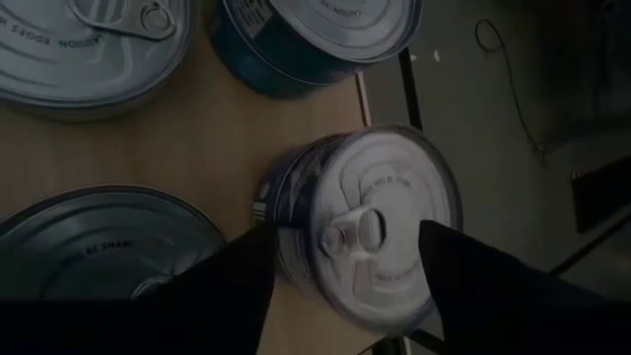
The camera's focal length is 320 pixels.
Q: How much lateral travel brings the tool tip in line with the tin at column 292, row 43?
A: Left by 2.1 cm
Q: teleop check: sideways distance from claw to the silver lid at column 360, row 30?
A: Right by 0.6 cm
Q: How far must the jaws travel forward to reach the level of the tin at column 292, row 43?
A: Around 3.8 cm
Q: What distance along the pointing axis separates the jaws from the can at column 349, row 193?
A: Around 1.5 cm
